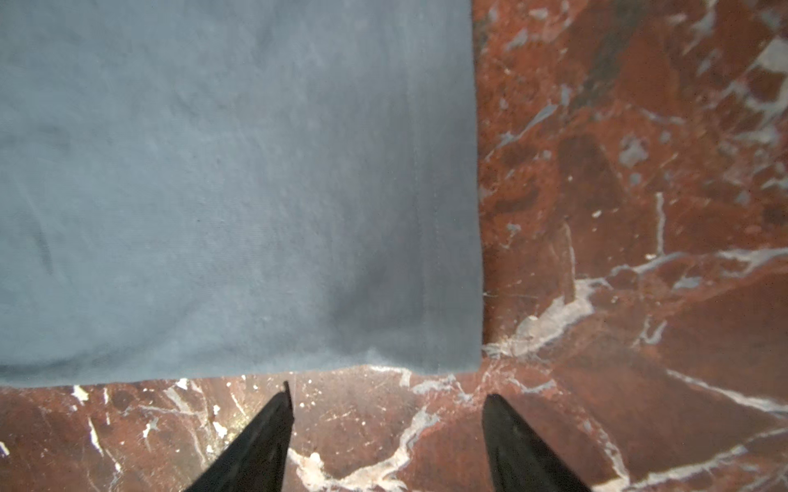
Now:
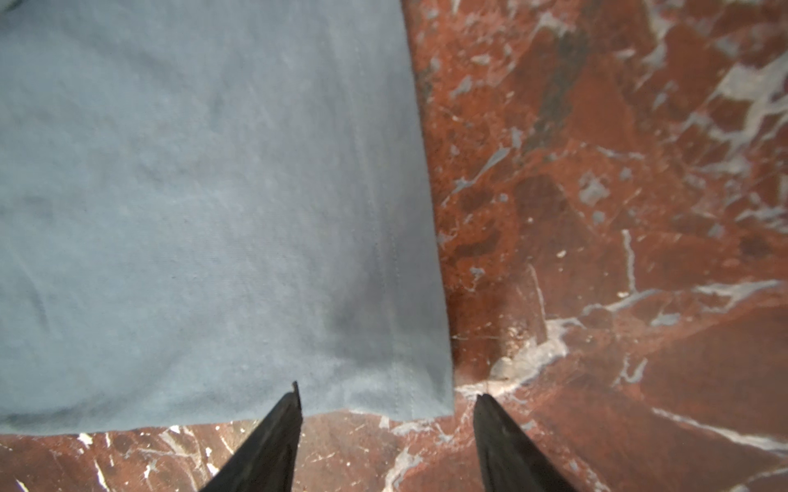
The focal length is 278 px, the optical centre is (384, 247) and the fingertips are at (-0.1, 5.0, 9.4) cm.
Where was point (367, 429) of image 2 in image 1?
[387, 386]
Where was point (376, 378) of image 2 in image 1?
[404, 332]
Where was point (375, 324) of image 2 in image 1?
[408, 277]
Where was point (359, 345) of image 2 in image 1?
[389, 298]
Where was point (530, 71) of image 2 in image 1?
[584, 29]
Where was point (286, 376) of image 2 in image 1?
[310, 328]
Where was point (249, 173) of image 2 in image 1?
[292, 113]
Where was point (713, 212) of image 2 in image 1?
[741, 179]
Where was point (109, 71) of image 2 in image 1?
out of view
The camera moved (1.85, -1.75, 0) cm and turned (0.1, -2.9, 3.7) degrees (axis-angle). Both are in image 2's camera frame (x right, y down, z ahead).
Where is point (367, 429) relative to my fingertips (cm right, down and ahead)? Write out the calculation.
In image 1: (387, 386)
Lens distortion: small
Corrected for the turn = (387, 386) rotated by (-0.1, 2.9, -3.7) degrees = (410, 386)
Shift in x = 410 − 367 = 43 px
Pixels from centre = 410 − 384 = 26 px
Depth = (focal length × move right − pixels from centre × move ahead) ÷ shift = (278 × 1.85 − 26 × 0) ÷ 43 = (514.3 − 0) ÷ 43 = 514.3 ÷ 43 = 12.0 cm
Right of the camera ≈ -0.7 cm
Down from the camera ≈ 7.4 cm
From the fingertips = (right, down, depth) − fingertips = (-0.7, 7.4, 12.0) − (-0.1, 5.0, 9.4) = (-0.6, 2.4, 2.6) cm
Is that point where the fingertips would close? no
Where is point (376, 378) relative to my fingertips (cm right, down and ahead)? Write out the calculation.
In image 1: (404, 332)
Lens distortion: small
Corrected for the turn = (404, 332) rotated by (-0.1, 2.9, -3.7) degrees = (424, 331)
Shift in x = 424 − 376 = 48 px
Pixels from centre = 424 − 384 = 40 px
Depth = (focal length × move right − pixels from centre × move ahead) ÷ shift = (278 × 1.85 − 40 × 0) ÷ 48 = (514.3 − 0) ÷ 48 = 514.3 ÷ 48 = 10.7 cm
Right of the camera ≈ -0.3 cm
Down from the camera ≈ 4.7 cm
From the fingertips = (right, down, depth) − fingertips = (-0.3, 4.7, 10.7) − (-0.1, 5.0, 9.4) = (-0.2, -0.3, 1.3) cm
Is that point where the fingertips would close? maybe
